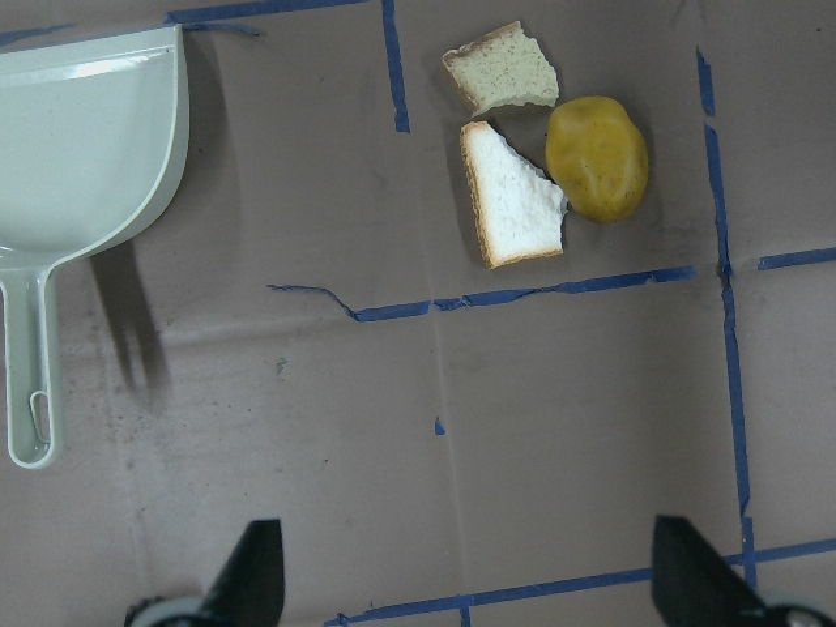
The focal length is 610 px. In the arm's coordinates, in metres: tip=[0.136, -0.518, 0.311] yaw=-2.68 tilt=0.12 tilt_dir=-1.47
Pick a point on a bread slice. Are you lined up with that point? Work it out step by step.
Bread slice: pixel (517, 205)
Where the gripper would land: (421, 387)
Error right in the image ≈ 0.075 m
Error up in the image ≈ 0.137 m
Image right, in the arm's axes = (cos(yaw), sin(yaw)) = (cos(-2.68), sin(-2.68)) = (-0.895, -0.445)
Image up, in the arm's axes = (-sin(yaw), cos(yaw)) = (0.445, -0.895)
Move = error right · image right + error up · image up = 0.075 · (-0.895, -0.445) + 0.137 · (0.445, -0.895) = (-0.006, -0.156) m
Goal = tip + move = (0.136, -0.518) + (-0.006, -0.156) = (0.130, -0.674) m
Length of the move = √((-0.006)² + (-0.156)²) = 0.156 m
Lined up (within 0.02 m)? 0.156 ≥ 0.02, so no
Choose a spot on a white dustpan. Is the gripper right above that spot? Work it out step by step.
White dustpan: pixel (94, 111)
Where the gripper would land: (421, 387)
Error right in the image ≈ -0.237 m
Error up in the image ≈ 0.214 m
Image right, in the arm's axes = (cos(yaw), sin(yaw)) = (cos(-2.68), sin(-2.68)) = (-0.895, -0.445)
Image up, in the arm's axes = (-sin(yaw), cos(yaw)) = (0.445, -0.895)
Move = error right · image right + error up · image up = -0.237 · (-0.895, -0.445) + 0.214 · (0.445, -0.895) = (0.307, -0.086) m
Goal = tip + move = (0.136, -0.518) + (0.307, -0.086) = (0.443, -0.604) m
Length of the move = √(0.307² + (-0.086)²) = 0.319 m
Lined up (within 0.02 m)? 0.319 ≥ 0.02, so no
